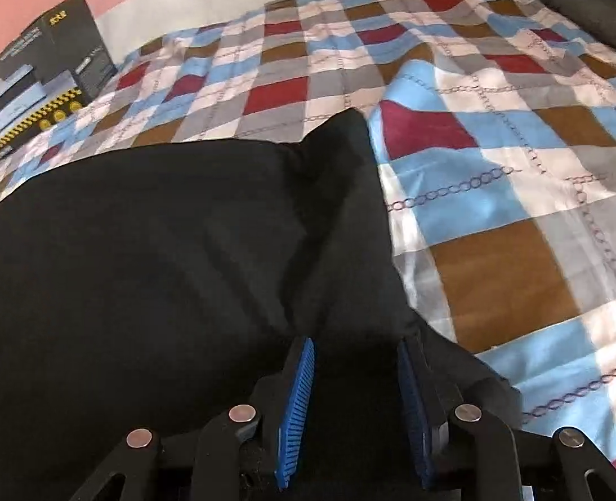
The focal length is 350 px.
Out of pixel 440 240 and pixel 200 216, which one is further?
pixel 440 240

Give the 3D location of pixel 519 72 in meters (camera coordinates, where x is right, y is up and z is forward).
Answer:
(0.239, 0.214, 0.312)

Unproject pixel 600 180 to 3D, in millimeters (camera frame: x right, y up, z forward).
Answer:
(217, 57, 189)

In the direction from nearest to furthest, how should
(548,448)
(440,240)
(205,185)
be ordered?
(548,448) < (205,185) < (440,240)

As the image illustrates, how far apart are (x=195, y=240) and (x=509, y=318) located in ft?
0.506

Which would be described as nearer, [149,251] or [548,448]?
[548,448]

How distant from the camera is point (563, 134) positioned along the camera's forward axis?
0.230m

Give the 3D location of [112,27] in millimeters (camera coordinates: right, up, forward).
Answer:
(-502, 542, 624)

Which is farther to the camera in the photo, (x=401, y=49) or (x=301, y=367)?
(x=401, y=49)

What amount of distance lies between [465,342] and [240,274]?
0.359 feet

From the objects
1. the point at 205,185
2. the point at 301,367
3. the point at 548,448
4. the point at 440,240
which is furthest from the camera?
the point at 440,240

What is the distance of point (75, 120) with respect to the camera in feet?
1.807

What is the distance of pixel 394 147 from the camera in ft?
0.815

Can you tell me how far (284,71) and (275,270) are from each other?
14.50 inches

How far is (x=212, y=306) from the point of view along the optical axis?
5.16 inches

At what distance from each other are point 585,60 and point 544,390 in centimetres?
47.5

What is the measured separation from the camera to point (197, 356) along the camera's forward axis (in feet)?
0.411

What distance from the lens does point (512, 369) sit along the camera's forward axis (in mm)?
134

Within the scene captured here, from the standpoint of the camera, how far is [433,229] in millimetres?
198

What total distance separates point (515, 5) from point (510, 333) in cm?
71.6

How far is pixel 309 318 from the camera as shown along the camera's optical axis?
127 millimetres

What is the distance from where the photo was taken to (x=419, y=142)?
249 mm

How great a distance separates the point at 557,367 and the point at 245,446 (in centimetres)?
14.4
